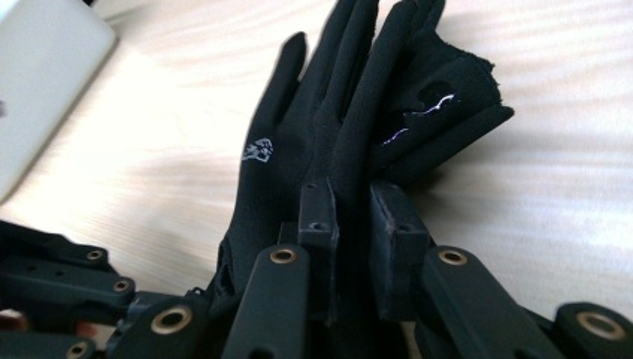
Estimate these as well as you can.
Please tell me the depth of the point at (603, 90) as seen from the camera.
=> 118 mm.
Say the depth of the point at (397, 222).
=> 74 mm.
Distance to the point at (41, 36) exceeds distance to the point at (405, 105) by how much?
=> 250 mm.
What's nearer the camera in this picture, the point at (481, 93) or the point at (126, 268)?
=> The point at (481, 93).
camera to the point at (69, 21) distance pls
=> 371 mm.
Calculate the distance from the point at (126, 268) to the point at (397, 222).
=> 196 mm.
